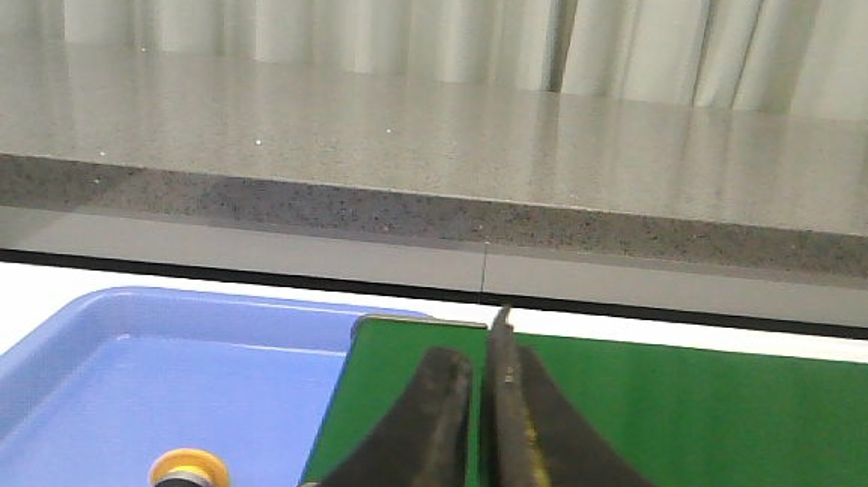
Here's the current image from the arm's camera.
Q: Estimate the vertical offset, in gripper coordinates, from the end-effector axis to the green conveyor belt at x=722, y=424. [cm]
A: In the gripper frame, the vertical correction needed to align with the green conveyor belt at x=722, y=424 is 15.0 centimeters down.
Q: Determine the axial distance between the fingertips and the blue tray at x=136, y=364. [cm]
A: About 33.7 centimeters.
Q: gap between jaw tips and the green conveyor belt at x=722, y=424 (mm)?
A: I estimate 288 millimeters.
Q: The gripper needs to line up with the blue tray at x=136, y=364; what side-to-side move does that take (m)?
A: Roughly 0.224 meters to the left for the blue tray at x=136, y=364.
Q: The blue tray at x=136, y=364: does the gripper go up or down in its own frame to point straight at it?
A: In the end effector's frame, the vertical direction toward the blue tray at x=136, y=364 is down.
